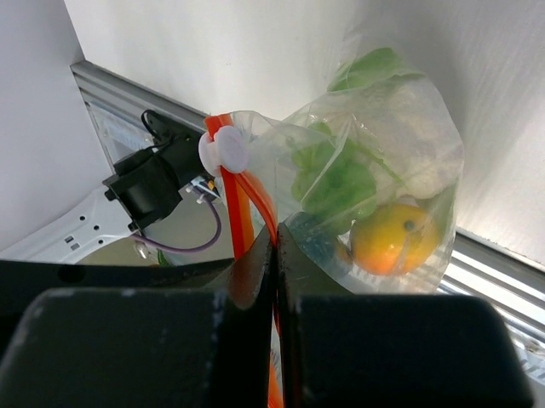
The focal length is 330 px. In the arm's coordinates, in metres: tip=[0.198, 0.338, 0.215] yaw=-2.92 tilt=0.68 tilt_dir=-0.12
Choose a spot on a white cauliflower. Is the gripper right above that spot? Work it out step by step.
White cauliflower: at (410, 169)
Going straight down, the gripper lands at: (399, 106)
Gap right in the image ~ 0.025 m
Gap up in the image ~ -0.043 m
Image right, in the arm's axes = (cos(yaw), sin(yaw)) = (cos(-2.92), sin(-2.92)) = (-0.976, -0.220)
Image up, in the arm's axes = (-sin(yaw), cos(yaw)) = (0.220, -0.976)
Move = gap right * image right + gap up * image up = 0.025 * (-0.976, -0.220) + (-0.043) * (0.220, -0.976) = (-0.034, 0.036) m
Target = tip + move = (0.198, 0.338) + (-0.034, 0.036) = (0.164, 0.374) m
Length of the move = sqrt((-0.034)**2 + 0.036**2) = 0.050 m
Lined up (within 0.02 m)? 0.050 >= 0.02, so no
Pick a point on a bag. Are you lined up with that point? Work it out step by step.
Bag: at (426, 128)
Going straight down, the gripper lands at: (399, 106)
Gap right in the image ~ 0.025 m
Gap up in the image ~ -0.013 m
Image right, in the arm's axes = (cos(yaw), sin(yaw)) = (cos(-2.92), sin(-2.92)) = (-0.976, -0.220)
Image up, in the arm's axes = (-sin(yaw), cos(yaw)) = (0.220, -0.976)
Move = gap right * image right + gap up * image up = 0.025 * (-0.976, -0.220) + (-0.013) * (0.220, -0.976) = (-0.027, 0.007) m
Target = tip + move = (0.198, 0.338) + (-0.027, 0.007) = (0.171, 0.345) m
Length of the move = sqrt((-0.027)**2 + 0.007**2) = 0.028 m
Lined up (within 0.02 m)? 0.028 >= 0.02, so no
